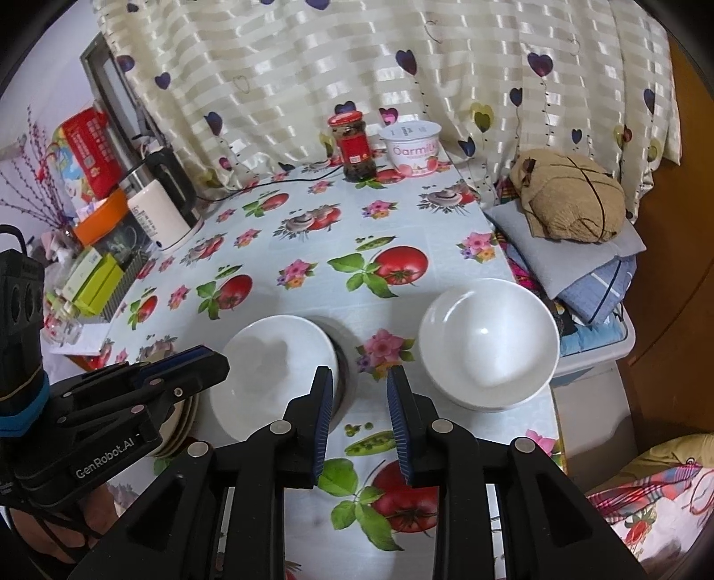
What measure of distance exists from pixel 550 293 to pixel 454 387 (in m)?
0.43

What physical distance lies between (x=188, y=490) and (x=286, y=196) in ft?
1.86

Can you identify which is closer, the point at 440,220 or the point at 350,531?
the point at 350,531

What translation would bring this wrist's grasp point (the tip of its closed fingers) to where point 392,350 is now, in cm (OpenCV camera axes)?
(3.4, 0.9, 13.1)

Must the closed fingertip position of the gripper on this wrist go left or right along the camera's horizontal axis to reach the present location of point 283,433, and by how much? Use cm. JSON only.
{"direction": "left", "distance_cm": 2.3}

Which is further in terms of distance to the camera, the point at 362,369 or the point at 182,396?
the point at 362,369

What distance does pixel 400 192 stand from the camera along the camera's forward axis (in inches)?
17.06

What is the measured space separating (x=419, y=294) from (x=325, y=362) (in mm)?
138

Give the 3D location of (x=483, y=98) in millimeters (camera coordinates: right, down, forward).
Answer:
(274, -444, 425)

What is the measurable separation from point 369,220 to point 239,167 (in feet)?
1.38

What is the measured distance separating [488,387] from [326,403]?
0.562 feet

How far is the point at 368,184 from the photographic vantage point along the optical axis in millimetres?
478

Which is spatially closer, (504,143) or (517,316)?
(517,316)

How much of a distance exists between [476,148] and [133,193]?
2.516 ft

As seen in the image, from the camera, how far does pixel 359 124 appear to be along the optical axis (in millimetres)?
405

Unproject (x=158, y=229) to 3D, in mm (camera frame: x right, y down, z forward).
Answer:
(-456, -170, 496)

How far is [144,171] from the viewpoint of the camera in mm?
417

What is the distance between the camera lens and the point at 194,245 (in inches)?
20.57

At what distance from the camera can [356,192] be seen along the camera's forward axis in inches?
18.38

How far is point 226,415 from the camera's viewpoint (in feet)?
0.61

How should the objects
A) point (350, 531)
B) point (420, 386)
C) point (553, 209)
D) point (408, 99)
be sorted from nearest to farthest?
point (350, 531), point (420, 386), point (553, 209), point (408, 99)

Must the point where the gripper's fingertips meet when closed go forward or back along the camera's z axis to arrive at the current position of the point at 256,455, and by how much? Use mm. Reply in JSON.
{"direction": "back", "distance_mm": 66}

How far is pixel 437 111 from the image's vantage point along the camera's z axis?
438 mm

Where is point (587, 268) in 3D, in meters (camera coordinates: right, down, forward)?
(0.479, -0.073, 0.418)

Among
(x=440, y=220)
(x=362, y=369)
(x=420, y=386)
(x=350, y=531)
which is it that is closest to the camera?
(x=350, y=531)

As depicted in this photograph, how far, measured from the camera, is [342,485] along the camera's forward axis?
19.2 cm

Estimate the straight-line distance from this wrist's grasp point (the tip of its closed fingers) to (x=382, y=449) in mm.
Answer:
116
